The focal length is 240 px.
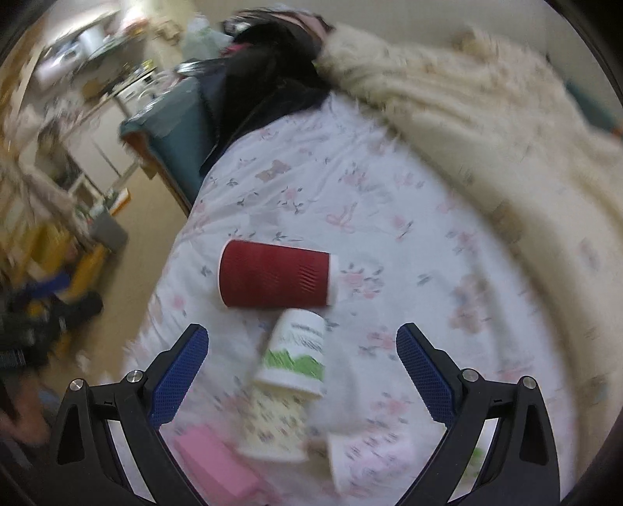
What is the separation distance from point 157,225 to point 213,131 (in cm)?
103.3

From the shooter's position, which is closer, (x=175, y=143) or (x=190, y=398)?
(x=190, y=398)

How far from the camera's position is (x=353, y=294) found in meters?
0.283

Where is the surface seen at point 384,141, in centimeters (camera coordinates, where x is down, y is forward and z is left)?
(-23.6, 41.9, -16.7)

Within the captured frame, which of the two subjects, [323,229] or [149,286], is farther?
[149,286]

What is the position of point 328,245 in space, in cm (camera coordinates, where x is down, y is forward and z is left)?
(-1.8, 32.4, -3.7)

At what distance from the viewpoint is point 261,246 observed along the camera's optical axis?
0.264 m

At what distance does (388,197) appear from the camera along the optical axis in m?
0.346

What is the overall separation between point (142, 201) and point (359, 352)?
1.795 meters

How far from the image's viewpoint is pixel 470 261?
0.261m

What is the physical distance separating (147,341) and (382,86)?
26.53 inches

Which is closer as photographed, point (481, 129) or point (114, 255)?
point (481, 129)

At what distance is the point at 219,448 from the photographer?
0.601 feet

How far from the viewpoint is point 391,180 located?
361 mm

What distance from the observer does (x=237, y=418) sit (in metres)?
0.223

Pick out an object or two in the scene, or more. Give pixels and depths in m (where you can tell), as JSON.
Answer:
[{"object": "pink cup", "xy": [218, 463]}, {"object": "cream patterned cup", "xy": [273, 430], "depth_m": 0.164}]

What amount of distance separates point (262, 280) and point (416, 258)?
0.647 ft

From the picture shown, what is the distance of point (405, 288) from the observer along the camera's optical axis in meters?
0.273
